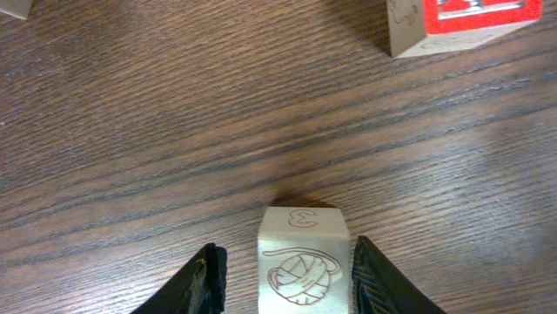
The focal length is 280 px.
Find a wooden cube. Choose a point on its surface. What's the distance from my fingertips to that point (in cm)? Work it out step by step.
Where the fingertips would meet: pixel (276, 257), depth ≈ 9.5 cm
Wooden cube: pixel (305, 235), depth ≈ 8.6 cm
Forward = object depth - fingertip depth = 8.6 - 9.5 = -0.9 cm
Right of the fingertips ≈ 0.9 cm
Down from the fingertips ≈ -1.0 cm
Straight-line distance = sqrt(forward^2 + right^2 + down^2) = sqrt((-0.9)^2 + 0.9^2 + (-1.0)^2) = 1.6 cm
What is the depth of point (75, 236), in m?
0.13
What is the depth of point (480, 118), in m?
0.11
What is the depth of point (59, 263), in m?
0.13
